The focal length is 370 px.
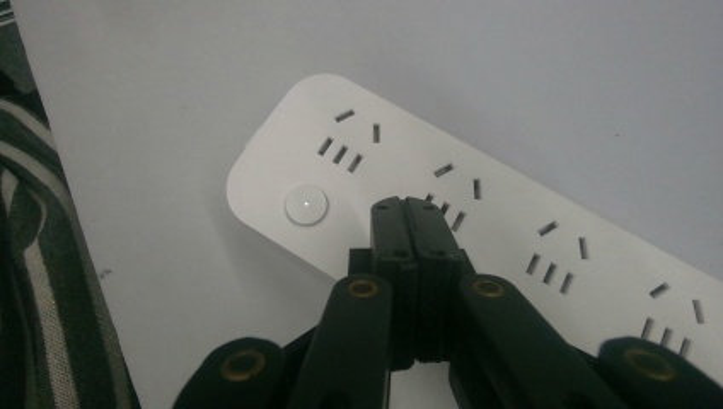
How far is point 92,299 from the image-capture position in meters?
0.18

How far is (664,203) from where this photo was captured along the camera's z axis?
169mm

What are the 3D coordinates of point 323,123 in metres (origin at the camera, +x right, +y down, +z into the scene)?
(-0.014, -0.030, 0.140)

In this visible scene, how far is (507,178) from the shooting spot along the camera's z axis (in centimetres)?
13.6

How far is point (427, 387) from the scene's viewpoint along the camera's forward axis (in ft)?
0.48

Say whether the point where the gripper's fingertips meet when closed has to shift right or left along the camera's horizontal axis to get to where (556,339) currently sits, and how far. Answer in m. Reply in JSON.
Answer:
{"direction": "right", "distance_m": 0.022}

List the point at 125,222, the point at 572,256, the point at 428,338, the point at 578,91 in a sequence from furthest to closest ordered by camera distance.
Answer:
the point at 578,91
the point at 125,222
the point at 572,256
the point at 428,338

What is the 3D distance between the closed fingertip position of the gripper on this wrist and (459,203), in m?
0.03

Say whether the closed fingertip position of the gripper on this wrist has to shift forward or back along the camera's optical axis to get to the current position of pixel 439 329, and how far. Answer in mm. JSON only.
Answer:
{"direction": "back", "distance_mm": 35}

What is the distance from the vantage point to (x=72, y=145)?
16.6 centimetres

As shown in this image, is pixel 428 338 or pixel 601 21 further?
pixel 601 21

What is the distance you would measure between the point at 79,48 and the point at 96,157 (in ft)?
0.20

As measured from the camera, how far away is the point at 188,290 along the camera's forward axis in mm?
152

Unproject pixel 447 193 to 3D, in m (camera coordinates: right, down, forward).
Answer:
(0.031, -0.004, 0.134)

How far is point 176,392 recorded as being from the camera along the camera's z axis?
5.60 inches

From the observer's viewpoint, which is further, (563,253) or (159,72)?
(159,72)

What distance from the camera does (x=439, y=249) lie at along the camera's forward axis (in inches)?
3.04

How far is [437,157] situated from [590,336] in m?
0.08

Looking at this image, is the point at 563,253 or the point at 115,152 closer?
the point at 563,253

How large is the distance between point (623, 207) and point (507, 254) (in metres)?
0.08

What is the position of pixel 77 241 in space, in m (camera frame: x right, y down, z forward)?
(-0.151, 0.020, 0.196)

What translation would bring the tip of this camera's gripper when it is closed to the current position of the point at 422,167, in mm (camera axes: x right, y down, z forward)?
(14, -20, 24)

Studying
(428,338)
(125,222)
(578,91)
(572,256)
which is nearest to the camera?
(428,338)

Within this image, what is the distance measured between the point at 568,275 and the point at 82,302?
0.705 ft

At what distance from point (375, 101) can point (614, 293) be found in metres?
0.11

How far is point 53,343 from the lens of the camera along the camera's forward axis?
168 millimetres

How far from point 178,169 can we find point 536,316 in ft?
0.51
